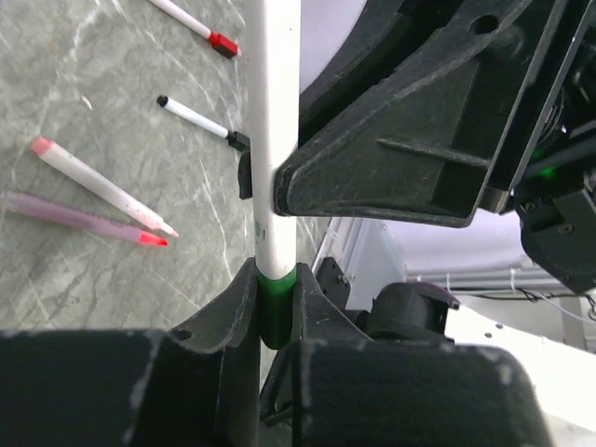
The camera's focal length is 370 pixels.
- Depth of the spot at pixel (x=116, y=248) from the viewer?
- Depth: 0.252 m.
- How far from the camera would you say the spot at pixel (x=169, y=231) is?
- The camera is 0.283 m from the spot at pixel (x=169, y=231).
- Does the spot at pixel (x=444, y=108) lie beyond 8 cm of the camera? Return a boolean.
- true
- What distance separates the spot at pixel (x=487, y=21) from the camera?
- Close to 0.108 m.
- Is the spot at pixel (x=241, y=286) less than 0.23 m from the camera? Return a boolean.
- true
